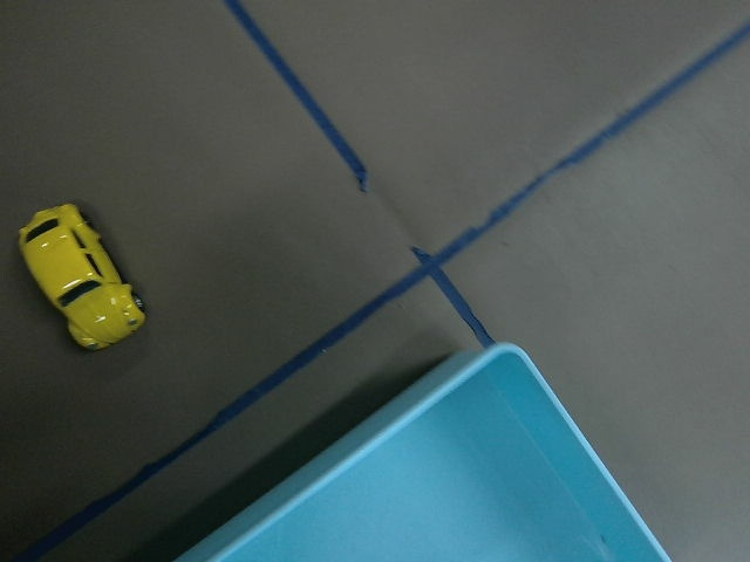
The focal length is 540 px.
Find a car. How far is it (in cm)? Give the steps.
Location: (72, 266)
Endpoints: (37, 212), (120, 338)
Apparent size = sqrt((120 - 37)^2 + (338 - 212)^2) = 151 px
Physical size: about 10.2 cm
Distance from the camera = focal length * physical size / apparent size = 540 * 10.2 / 151 = 36.5 cm
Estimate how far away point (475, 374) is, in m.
0.390
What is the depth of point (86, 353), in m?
0.377
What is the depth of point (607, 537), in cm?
37.8
